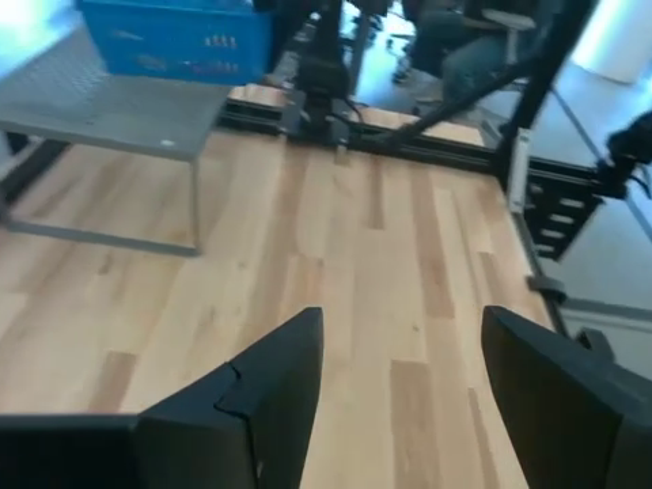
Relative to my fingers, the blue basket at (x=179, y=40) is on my left.
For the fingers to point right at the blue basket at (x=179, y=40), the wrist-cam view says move up.
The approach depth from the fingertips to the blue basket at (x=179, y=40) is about 28.3 centimetres.
